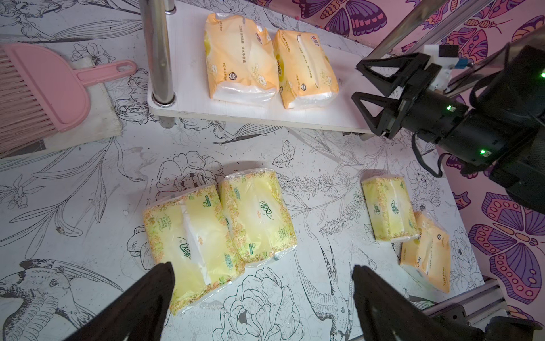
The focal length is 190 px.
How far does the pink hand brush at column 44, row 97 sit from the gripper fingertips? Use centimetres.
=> 35.8
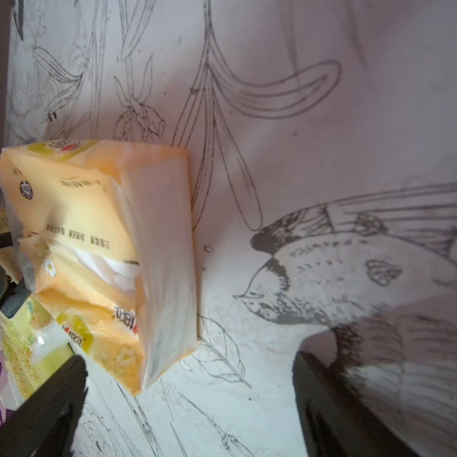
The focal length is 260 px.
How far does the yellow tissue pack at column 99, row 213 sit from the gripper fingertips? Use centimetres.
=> 6.5
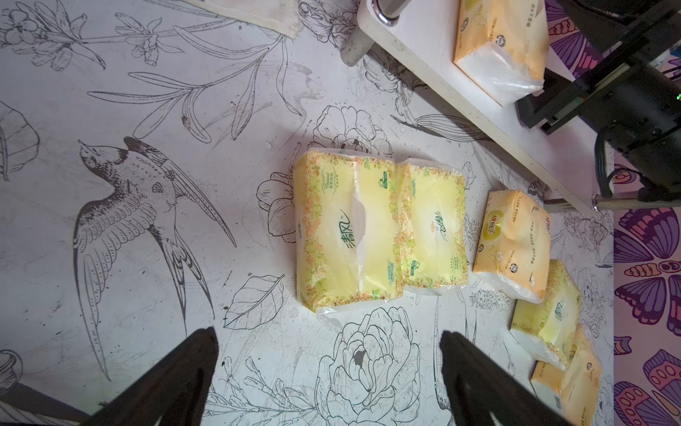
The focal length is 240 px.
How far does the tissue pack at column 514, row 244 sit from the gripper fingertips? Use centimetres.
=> 32.8
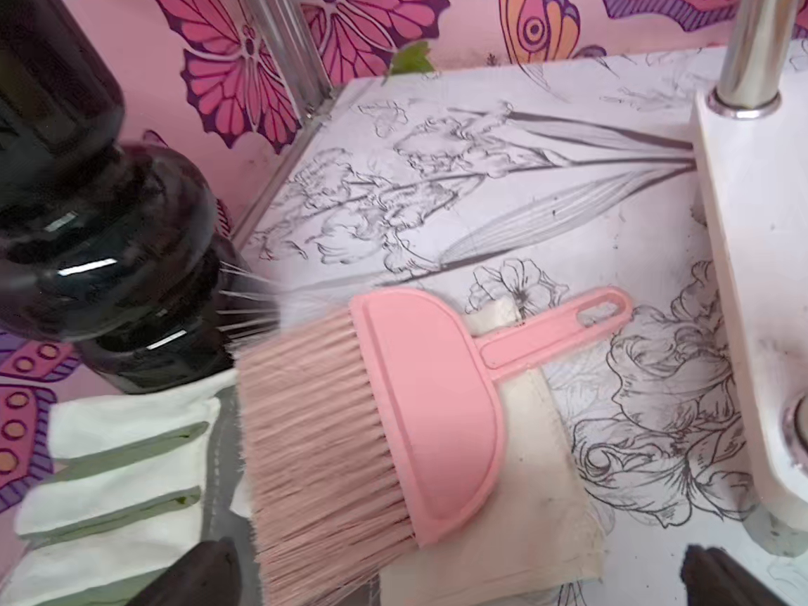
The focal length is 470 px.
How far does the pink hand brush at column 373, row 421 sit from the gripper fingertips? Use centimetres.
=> 12.4
